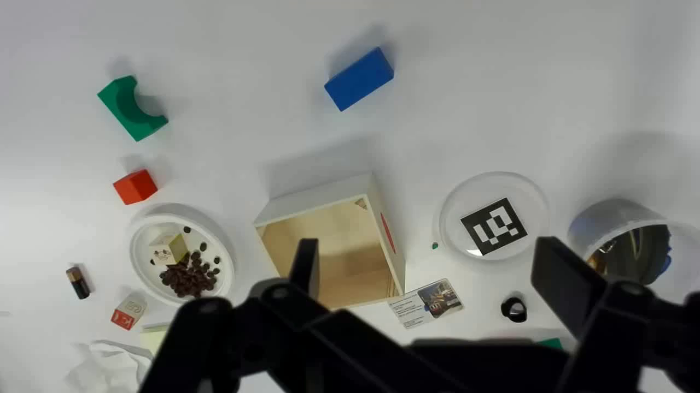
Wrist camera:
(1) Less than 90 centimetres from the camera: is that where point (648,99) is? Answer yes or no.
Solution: yes
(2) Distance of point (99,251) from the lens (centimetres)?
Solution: 55.7 centimetres
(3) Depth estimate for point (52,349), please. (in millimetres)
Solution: 670 millimetres
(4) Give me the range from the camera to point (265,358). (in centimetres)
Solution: 11.5 centimetres
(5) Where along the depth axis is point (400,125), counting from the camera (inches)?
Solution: 16.4 inches
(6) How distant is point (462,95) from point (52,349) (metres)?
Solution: 0.754 metres
